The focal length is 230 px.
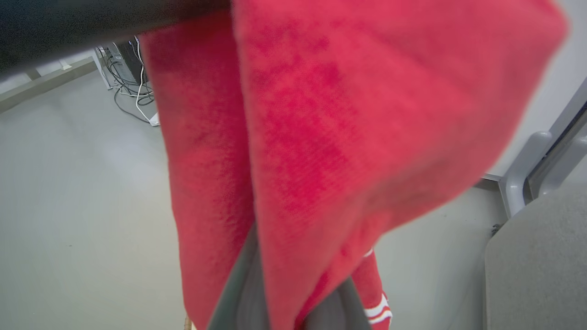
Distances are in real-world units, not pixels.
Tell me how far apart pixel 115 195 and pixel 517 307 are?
1.117m

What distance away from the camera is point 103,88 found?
166.9 centimetres

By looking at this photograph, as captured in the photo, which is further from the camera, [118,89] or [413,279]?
[118,89]

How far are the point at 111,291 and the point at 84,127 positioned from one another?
1.146 meters

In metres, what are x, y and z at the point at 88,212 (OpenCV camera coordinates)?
(-0.733, 0.175, 0.781)

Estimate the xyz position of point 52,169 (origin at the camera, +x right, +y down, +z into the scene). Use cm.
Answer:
(-112.6, 2.7, 100.2)

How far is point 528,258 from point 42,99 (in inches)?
110.47

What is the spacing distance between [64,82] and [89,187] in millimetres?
1715

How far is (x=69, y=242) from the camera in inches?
27.35

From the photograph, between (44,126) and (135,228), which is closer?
(135,228)

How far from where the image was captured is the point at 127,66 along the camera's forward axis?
149.7 cm

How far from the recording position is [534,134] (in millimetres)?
496

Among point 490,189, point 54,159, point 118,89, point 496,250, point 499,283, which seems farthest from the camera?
point 118,89

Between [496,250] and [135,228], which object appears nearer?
[496,250]

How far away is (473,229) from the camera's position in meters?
0.582

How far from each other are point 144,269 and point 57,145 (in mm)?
1099

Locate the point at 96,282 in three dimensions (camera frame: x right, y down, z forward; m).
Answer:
(-0.535, 0.325, 0.590)

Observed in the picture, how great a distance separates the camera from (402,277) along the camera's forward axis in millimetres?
520

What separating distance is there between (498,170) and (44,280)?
1.332m

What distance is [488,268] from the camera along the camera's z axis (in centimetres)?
39.4

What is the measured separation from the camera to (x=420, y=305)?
18.62 inches

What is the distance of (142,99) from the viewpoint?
56.14 inches

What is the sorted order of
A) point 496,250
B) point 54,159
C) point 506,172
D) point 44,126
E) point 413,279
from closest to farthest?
1. point 496,250
2. point 413,279
3. point 506,172
4. point 54,159
5. point 44,126
